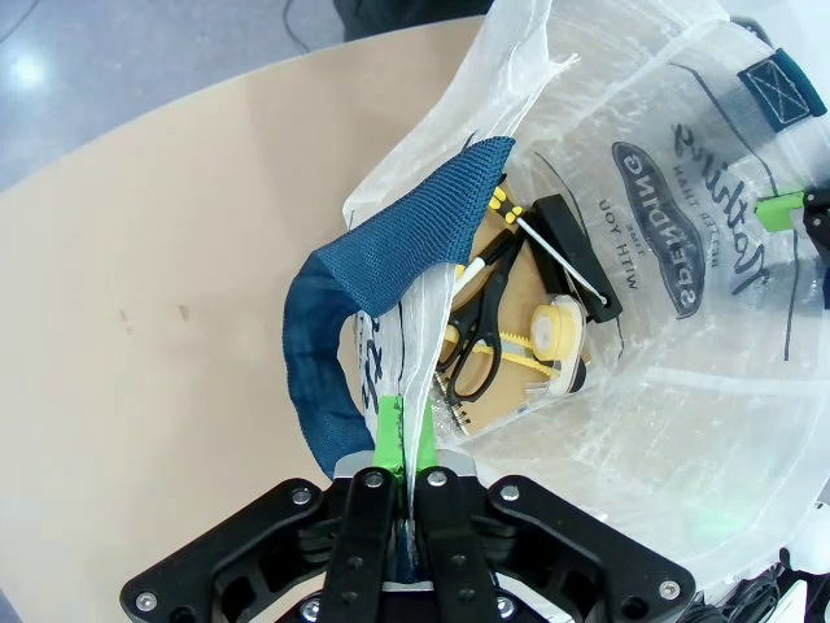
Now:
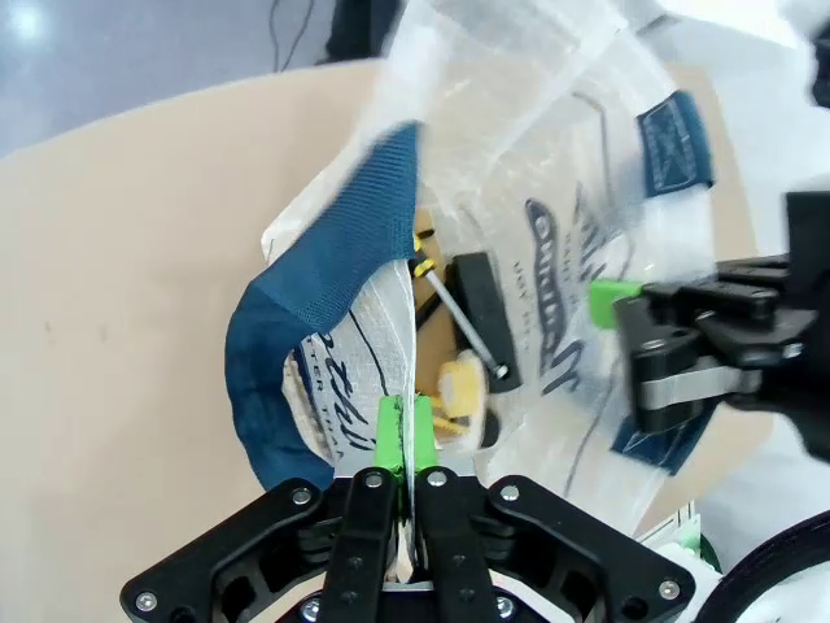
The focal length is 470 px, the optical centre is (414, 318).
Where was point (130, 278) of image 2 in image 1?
[209, 253]
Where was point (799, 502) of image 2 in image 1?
out of view
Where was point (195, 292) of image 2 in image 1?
[279, 258]
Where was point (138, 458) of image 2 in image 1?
[233, 437]
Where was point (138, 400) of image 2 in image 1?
[229, 375]
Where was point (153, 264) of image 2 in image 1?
[232, 235]
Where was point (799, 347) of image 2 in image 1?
out of view
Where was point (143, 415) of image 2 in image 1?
[236, 391]
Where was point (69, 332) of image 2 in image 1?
[148, 317]
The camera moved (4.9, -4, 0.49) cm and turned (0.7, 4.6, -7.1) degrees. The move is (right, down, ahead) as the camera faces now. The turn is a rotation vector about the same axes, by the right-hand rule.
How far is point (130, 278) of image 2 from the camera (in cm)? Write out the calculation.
In image 1: (209, 253)
Lens distortion: too large to triangulate
Estimated depth: about 35.3 cm
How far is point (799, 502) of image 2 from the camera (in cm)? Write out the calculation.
In image 1: out of view, so can't triangulate
Estimated depth: about 86.8 cm
